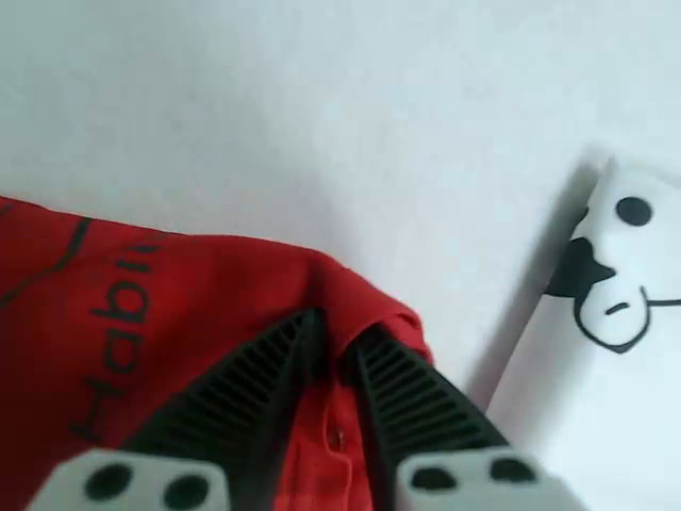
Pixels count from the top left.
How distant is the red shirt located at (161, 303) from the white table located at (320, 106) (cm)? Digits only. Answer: 8.3
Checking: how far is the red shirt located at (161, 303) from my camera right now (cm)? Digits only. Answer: 14.6
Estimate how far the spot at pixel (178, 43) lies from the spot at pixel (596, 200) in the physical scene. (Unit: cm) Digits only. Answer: 15.0
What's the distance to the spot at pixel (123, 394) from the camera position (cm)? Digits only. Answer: 14.3
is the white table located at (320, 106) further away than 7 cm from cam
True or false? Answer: True.
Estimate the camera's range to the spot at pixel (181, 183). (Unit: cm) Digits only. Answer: 16.6
